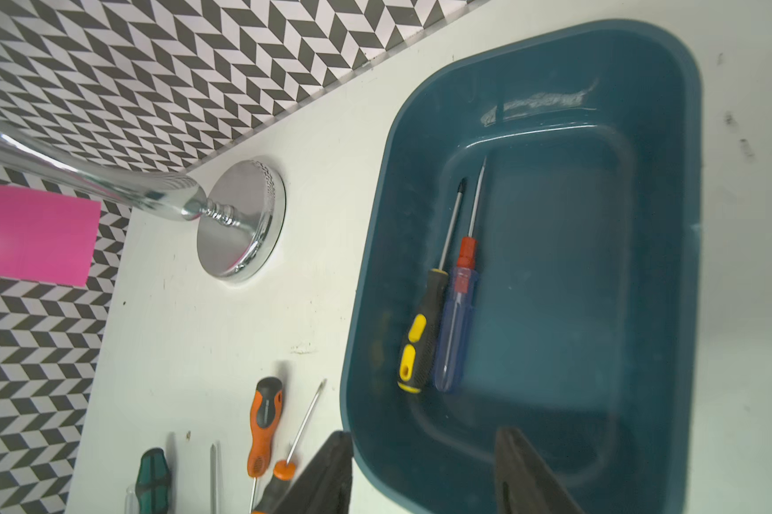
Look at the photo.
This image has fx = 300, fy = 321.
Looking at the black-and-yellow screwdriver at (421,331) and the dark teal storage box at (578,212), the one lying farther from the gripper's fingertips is the dark teal storage box.
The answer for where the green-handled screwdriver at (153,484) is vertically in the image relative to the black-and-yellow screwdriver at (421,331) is down.
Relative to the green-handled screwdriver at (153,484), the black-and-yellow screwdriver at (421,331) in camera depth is closer.
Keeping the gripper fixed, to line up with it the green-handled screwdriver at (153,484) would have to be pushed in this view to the right.
